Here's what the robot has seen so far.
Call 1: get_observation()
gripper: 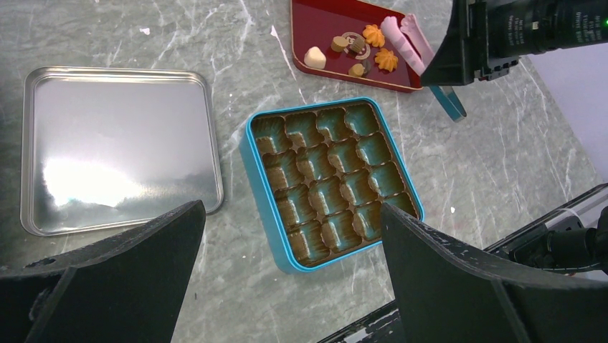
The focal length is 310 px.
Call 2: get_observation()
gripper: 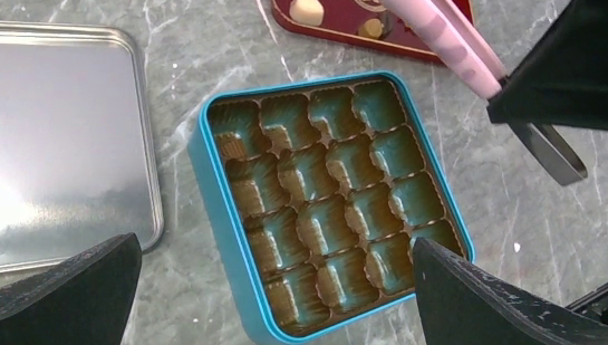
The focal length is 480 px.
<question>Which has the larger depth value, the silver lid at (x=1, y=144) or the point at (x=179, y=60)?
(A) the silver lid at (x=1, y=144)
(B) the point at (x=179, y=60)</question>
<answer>B</answer>
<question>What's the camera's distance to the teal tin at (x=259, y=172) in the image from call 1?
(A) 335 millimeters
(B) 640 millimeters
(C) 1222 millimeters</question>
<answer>A</answer>
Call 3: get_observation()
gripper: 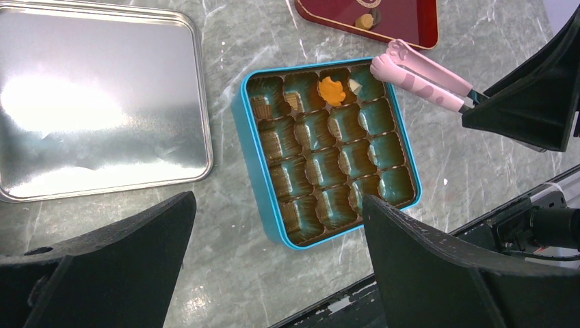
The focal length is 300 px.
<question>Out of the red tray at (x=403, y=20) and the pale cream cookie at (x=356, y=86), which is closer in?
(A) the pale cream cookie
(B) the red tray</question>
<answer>A</answer>
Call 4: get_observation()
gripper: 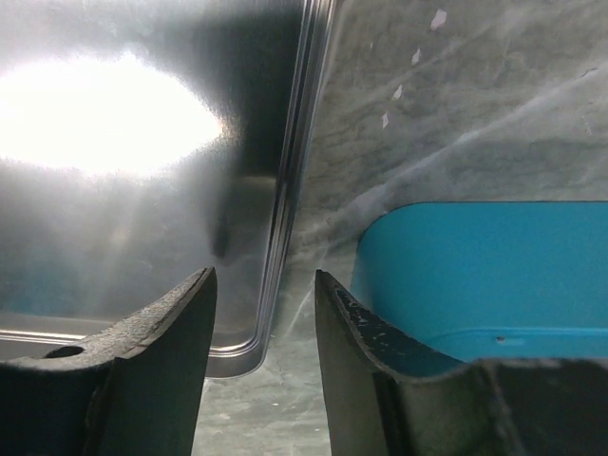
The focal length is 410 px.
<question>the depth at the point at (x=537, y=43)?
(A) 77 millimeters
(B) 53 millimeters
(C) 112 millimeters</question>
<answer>C</answer>
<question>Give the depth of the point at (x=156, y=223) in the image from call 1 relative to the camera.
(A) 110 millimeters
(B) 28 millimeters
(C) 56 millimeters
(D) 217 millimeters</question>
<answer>A</answer>
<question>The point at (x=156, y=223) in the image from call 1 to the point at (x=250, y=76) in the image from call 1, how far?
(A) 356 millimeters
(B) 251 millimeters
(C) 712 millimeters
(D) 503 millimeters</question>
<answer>A</answer>
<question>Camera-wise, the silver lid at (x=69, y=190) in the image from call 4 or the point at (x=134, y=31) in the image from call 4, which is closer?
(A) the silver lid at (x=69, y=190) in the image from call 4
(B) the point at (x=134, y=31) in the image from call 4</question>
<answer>B</answer>
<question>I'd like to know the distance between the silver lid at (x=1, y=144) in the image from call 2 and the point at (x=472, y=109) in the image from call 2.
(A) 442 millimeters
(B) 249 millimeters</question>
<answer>A</answer>
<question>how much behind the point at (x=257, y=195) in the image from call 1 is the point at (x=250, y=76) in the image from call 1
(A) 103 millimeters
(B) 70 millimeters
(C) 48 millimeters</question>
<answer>B</answer>
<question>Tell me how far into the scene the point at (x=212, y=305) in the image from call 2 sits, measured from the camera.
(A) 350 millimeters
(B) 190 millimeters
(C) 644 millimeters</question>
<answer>A</answer>
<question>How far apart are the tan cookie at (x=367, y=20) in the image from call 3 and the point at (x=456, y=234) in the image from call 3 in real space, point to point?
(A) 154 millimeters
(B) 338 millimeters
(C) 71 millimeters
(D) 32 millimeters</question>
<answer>B</answer>
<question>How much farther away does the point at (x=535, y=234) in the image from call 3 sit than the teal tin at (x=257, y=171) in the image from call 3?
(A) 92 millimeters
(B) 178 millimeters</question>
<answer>B</answer>
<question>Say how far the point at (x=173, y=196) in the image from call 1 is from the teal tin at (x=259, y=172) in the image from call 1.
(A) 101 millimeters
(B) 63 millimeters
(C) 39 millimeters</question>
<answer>A</answer>
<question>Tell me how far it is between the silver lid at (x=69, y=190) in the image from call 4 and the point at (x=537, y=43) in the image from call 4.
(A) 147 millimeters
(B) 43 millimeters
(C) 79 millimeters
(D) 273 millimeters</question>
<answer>A</answer>
